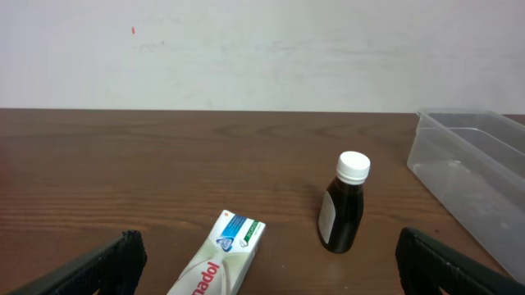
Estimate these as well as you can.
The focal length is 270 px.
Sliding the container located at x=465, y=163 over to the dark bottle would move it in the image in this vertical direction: down.
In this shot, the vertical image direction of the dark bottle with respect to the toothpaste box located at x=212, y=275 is up.
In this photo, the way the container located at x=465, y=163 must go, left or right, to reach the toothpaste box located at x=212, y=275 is left.
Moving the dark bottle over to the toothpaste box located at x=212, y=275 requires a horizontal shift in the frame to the left.
